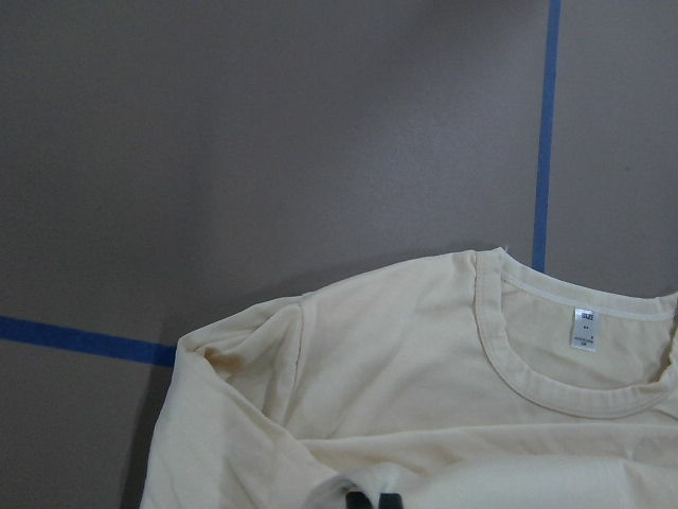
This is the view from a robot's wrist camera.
pixel <516, 493> distance from lens (centimetres):
25.0
closest between pixel <122, 345> and pixel <584, 145>:
pixel <122, 345>
viewer distance to pixel <266, 208> (centimetres):
27.5
